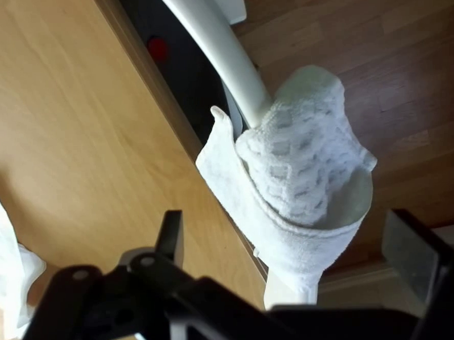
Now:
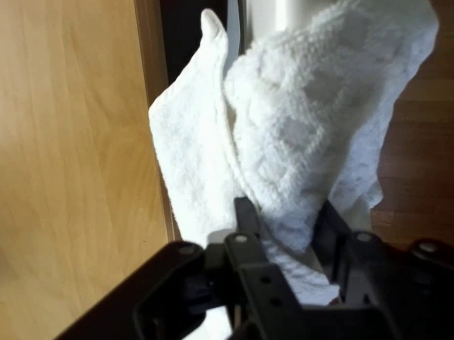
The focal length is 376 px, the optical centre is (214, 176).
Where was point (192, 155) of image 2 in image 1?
[235, 191]
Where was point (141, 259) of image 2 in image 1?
[228, 260]
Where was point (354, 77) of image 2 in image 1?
[298, 139]
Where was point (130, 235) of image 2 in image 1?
[214, 247]
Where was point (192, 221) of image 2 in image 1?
[251, 230]
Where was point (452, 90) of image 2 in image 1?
[433, 3]
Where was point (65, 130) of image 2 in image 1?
[143, 196]
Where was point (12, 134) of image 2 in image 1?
[109, 213]
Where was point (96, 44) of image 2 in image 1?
[141, 135]
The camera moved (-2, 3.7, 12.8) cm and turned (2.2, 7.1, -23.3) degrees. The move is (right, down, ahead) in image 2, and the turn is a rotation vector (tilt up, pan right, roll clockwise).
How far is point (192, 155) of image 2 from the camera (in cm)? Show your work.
Match in image 1: (235, 191)
Lens distortion: small
Corrected for the turn = (235, 191) rotated by (-2.2, -7.1, 23.3) degrees = (179, 203)
Parallax in y = 203 - 155 = 48 px
Pixels from centre = 203 - 176 = 27 px
Depth = (focal length * move down - pixels from centre * move ahead) / parallax = (376 * 3.7 - 27 * 12.8) / 48 = (1391.2 - 345.6) / 48 = 1045.6 / 48 = 21.8 cm
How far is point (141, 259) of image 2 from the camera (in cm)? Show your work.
Match in image 1: (228, 260)
Lens distortion: small
Corrected for the turn = (228, 260) rotated by (-2.2, -7.1, 23.3) degrees = (144, 265)
Parallax in y = 265 - 259 = 6 px, too small to triangulate
Estimated depth ≈ 42.8 cm
